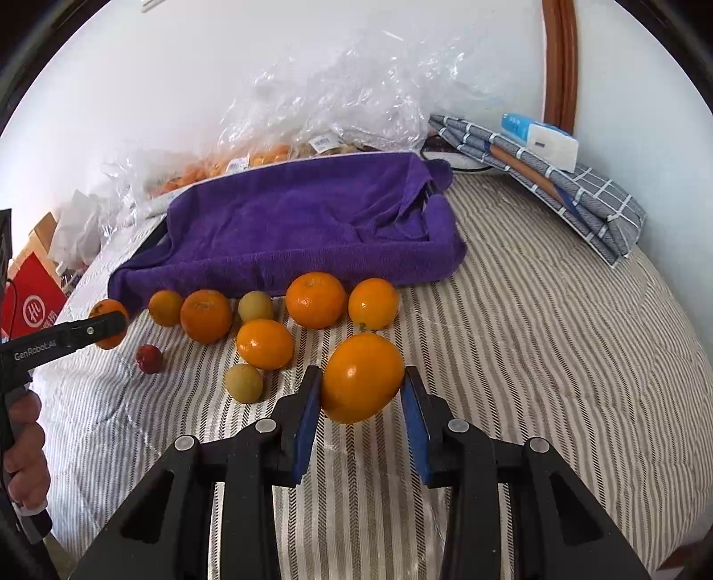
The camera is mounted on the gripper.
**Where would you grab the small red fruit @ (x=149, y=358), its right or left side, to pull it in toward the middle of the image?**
right

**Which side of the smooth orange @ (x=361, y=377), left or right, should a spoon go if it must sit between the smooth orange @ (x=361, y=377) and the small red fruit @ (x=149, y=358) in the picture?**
left

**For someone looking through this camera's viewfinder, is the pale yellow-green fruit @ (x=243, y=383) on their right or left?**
left

